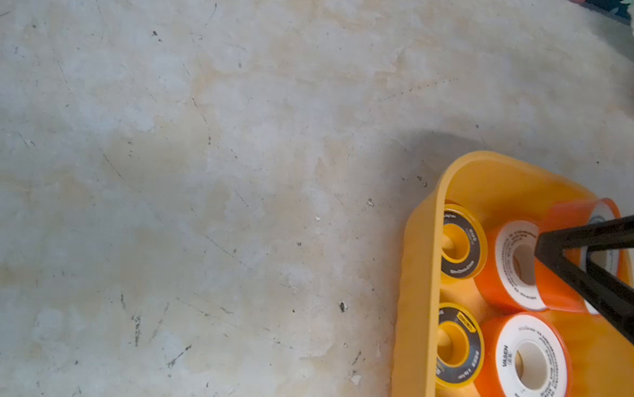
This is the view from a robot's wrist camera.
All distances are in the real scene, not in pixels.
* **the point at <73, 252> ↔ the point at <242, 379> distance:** 12.2 cm
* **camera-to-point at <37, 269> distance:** 21.0 cm
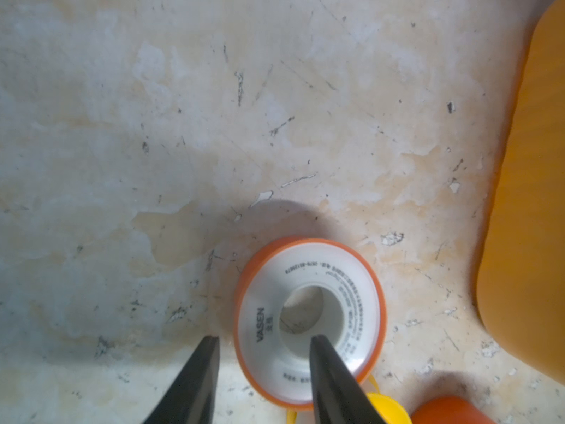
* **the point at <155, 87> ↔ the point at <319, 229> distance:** 10.7 cm
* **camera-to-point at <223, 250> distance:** 12.0 cm
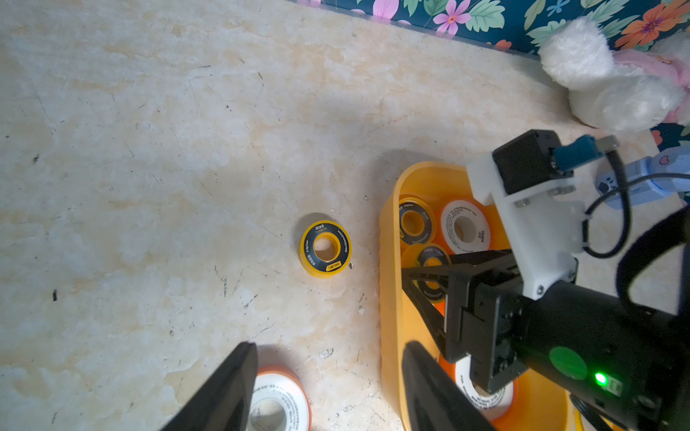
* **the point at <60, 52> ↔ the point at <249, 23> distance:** 21.3 cm
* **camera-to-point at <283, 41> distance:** 33.8 cm
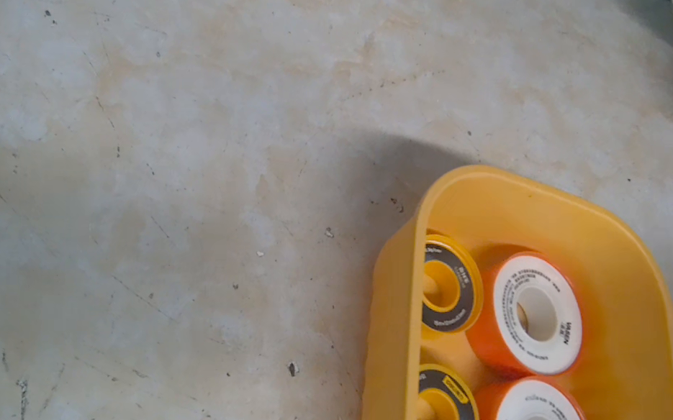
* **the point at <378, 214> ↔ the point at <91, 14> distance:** 20.1 cm
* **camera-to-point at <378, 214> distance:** 31.0 cm
